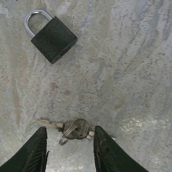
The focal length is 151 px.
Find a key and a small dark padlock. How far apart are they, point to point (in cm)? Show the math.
Key: pixel (73, 129), depth ≈ 13.4 cm
Small dark padlock: pixel (52, 39), depth ≈ 13.0 cm
Gap across the image ≈ 8.1 cm
Depth gap = 13.4 - 13.0 = 0.4 cm
Distance = √(gap across the image² + depth gap²) = √(8.1² + 0.4²) = 8.1 cm
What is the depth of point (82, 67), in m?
0.136
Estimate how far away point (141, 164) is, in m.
0.125
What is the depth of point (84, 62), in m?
0.136
